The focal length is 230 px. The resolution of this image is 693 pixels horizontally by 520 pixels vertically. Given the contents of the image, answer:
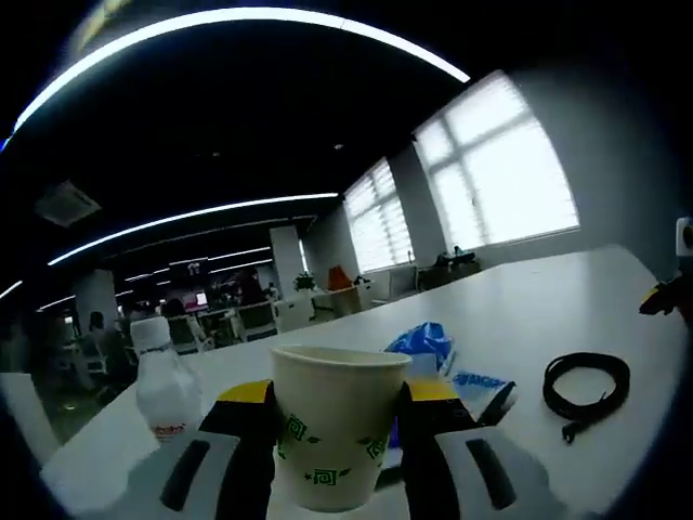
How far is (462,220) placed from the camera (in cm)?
263.0

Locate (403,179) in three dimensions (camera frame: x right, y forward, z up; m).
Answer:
(0.999, 3.519, 1.584)

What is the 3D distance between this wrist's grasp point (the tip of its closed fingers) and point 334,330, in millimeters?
696

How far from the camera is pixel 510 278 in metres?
0.884

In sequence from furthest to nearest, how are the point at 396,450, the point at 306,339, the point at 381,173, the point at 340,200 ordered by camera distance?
the point at 340,200 > the point at 381,173 > the point at 306,339 > the point at 396,450

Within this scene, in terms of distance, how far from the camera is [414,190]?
3333 millimetres

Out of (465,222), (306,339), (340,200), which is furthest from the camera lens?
(340,200)

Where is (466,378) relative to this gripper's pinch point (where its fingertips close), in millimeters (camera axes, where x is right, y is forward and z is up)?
(159, 116, -82)

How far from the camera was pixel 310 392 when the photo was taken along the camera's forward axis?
8.1 cm

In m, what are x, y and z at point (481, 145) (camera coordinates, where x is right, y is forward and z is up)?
(1.613, 2.019, 1.504)

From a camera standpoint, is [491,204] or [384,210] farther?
[384,210]

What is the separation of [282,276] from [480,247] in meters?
4.671

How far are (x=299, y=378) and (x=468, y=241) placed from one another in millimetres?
3031

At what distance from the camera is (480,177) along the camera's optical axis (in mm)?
2187

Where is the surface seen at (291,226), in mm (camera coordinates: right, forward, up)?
(-1400, 6044, 1281)

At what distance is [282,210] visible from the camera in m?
5.450

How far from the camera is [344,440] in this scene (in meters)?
0.078

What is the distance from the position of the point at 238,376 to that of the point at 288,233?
5.800 meters

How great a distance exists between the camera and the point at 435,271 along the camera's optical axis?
2640mm

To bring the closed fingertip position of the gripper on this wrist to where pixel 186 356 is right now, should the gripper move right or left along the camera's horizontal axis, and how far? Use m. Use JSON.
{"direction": "left", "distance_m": 0.625}

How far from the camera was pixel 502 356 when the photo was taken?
290 millimetres

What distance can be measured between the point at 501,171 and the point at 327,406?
2764 mm

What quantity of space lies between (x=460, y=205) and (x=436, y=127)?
47.47 inches

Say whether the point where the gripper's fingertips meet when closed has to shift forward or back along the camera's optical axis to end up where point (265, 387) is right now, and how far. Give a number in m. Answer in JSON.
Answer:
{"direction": "back", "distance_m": 0.028}

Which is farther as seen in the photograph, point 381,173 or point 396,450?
point 381,173

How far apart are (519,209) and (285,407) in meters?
2.631

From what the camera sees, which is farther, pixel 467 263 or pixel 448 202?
pixel 448 202
